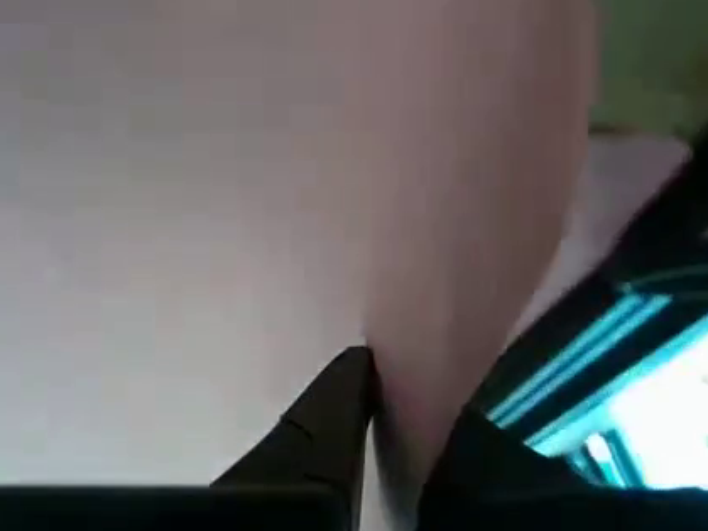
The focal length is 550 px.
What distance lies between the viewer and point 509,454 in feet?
0.21

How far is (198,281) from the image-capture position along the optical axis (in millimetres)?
163

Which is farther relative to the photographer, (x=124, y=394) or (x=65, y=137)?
(x=124, y=394)

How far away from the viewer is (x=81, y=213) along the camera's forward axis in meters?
0.14

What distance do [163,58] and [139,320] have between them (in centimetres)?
8.8

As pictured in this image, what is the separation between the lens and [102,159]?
12.8 cm

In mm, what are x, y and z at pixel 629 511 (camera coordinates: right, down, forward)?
(17, 15, 35)

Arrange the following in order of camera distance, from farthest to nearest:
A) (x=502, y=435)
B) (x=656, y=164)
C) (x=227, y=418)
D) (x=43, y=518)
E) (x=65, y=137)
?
(x=227, y=418)
(x=656, y=164)
(x=65, y=137)
(x=502, y=435)
(x=43, y=518)

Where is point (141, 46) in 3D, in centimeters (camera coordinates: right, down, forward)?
(-4.4, -4.6, 11.2)

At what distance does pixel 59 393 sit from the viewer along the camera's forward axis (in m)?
0.19

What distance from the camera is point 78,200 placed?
0.441 feet

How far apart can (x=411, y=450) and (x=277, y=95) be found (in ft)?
0.28

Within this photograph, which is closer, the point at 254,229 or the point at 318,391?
the point at 318,391

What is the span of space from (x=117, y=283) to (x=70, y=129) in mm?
51

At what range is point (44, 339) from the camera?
168 millimetres

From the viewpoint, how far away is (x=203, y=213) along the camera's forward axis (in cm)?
14.6

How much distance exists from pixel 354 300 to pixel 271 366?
0.04m

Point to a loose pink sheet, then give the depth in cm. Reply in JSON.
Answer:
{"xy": [115, 190], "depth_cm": 13.5}
